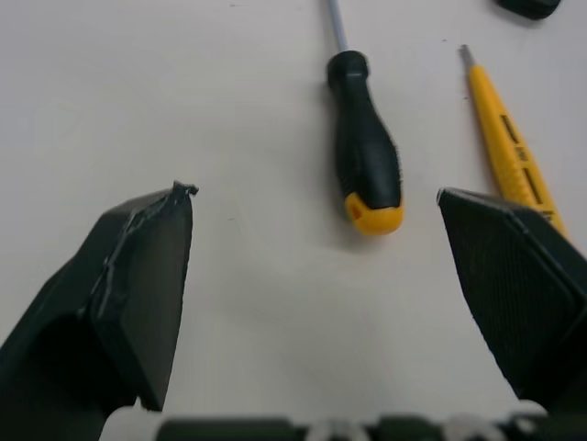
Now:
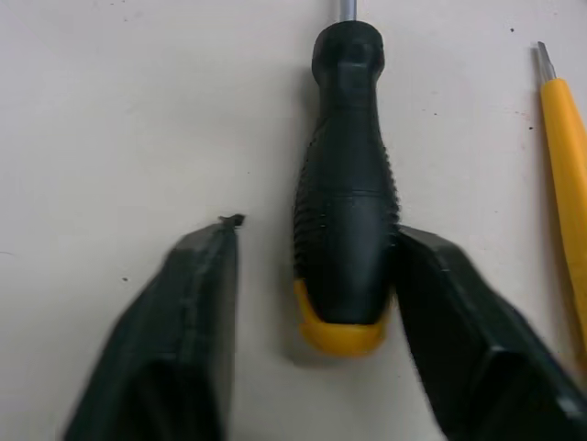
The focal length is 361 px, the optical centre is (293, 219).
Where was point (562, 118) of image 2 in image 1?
[484, 88]
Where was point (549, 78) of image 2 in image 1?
[472, 65]
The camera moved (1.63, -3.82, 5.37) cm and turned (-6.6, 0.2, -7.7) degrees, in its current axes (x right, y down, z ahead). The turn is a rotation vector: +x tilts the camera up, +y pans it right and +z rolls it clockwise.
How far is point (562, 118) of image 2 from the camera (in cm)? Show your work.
Match in image 1: (484, 88)
Lens distortion: too large to triangulate
Depth by eye ≈ 11.3 cm
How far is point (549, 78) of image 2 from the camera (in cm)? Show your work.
Match in image 1: (472, 65)
Lens distortion: too large to triangulate
Depth by eye ≈ 12.0 cm
